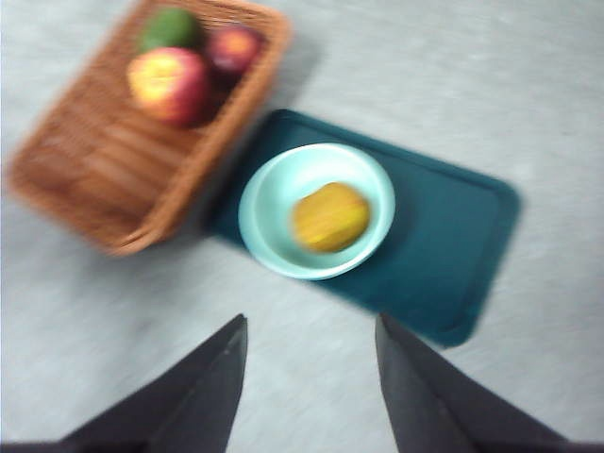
(1) To grasp the brown fruit, what opening width is needed? (Unit: millimeters) Answer in JSON.
Solution: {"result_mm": 68}
(2) For the plate and the green fruit, which is farther from the camera? Answer in JSON.
Solution: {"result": "green fruit"}
